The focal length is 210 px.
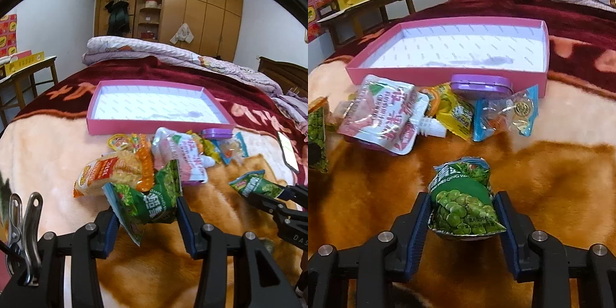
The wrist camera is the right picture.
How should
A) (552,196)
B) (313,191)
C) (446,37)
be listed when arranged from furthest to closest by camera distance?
(446,37), (313,191), (552,196)

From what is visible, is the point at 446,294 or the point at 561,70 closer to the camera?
the point at 446,294

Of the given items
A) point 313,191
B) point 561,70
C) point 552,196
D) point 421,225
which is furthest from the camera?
point 561,70

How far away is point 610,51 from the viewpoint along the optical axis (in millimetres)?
236

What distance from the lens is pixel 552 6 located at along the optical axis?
54.8 centimetres

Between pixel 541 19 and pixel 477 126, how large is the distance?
431mm

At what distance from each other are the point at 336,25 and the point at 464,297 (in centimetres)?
161.3

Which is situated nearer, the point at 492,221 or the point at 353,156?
the point at 492,221

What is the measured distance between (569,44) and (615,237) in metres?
0.280

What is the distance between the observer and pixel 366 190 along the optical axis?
0.168m

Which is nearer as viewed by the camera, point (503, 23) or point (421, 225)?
point (421, 225)

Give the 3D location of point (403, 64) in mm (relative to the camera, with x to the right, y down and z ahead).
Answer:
(-90, -135, 286)

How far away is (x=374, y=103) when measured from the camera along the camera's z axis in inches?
7.00

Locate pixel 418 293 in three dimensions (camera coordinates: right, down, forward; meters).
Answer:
(-0.028, 0.091, 0.111)

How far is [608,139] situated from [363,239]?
0.231 meters

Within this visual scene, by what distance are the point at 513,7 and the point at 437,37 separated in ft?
1.178

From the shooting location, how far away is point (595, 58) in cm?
23.8

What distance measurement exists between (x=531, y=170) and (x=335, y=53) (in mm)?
573

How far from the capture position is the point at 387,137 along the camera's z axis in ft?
0.550

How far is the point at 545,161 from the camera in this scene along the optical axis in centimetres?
15.9

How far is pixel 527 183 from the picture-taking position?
5.96 inches

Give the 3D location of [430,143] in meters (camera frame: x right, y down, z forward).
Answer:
(-0.029, -0.009, 0.189)

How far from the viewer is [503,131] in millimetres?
183
